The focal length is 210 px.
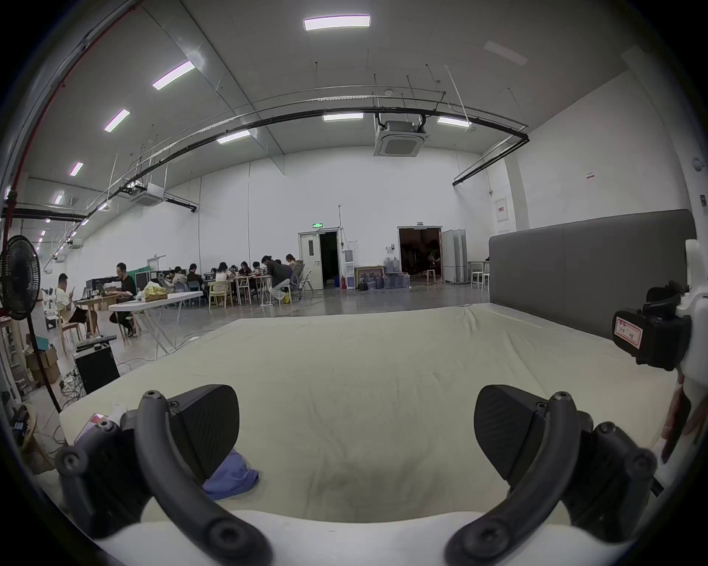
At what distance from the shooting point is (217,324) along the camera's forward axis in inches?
128.80

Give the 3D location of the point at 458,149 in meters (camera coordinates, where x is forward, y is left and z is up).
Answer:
(6.532, -4.085, 5.292)

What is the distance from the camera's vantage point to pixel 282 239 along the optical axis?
7.00 meters

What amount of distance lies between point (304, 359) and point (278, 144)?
7.72 metres

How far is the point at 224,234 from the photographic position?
22.550 ft

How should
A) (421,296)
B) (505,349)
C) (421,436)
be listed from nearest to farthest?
(421,436) < (505,349) < (421,296)

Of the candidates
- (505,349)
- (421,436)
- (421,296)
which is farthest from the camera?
(421,296)

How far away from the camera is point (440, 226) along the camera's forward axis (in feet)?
23.09

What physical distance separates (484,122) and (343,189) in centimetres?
499.8

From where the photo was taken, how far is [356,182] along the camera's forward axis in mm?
6863

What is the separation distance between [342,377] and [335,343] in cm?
31.1

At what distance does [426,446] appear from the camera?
0.30 metres

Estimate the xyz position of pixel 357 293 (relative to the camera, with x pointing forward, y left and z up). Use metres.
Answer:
(6.123, -0.078, -0.283)

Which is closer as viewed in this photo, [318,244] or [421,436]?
[421,436]

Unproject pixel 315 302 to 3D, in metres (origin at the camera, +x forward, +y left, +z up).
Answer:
(5.014, 0.945, -0.449)

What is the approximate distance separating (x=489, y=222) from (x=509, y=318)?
7.95m

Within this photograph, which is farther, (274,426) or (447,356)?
(447,356)

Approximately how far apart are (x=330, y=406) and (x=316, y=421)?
6.5 centimetres

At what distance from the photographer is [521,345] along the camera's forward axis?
2.063 feet

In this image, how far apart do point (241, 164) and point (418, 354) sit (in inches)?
355.14

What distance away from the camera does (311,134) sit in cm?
571.0

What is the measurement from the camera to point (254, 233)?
22.714 ft

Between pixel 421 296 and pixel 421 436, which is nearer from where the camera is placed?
pixel 421 436
